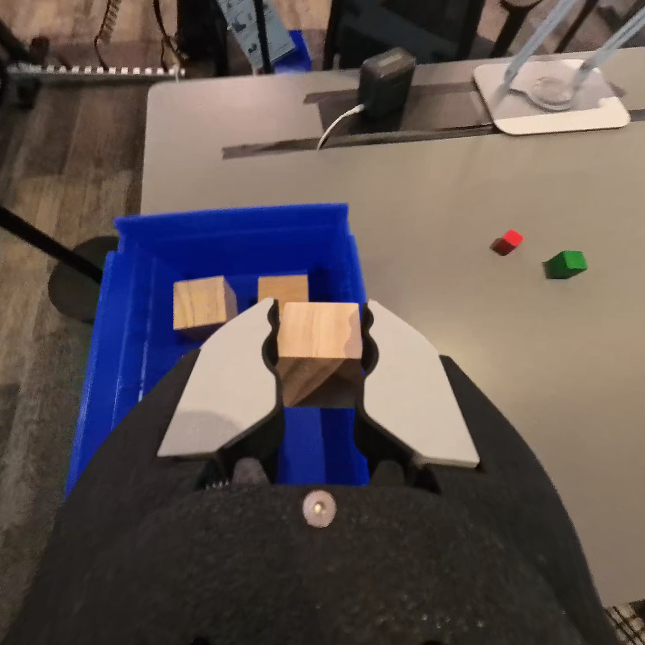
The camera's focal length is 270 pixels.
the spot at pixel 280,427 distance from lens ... 7 cm.
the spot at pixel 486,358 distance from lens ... 31 cm.
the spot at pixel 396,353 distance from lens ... 9 cm.
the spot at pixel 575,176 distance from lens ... 40 cm.
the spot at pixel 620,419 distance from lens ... 30 cm.
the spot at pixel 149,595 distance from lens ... 4 cm.
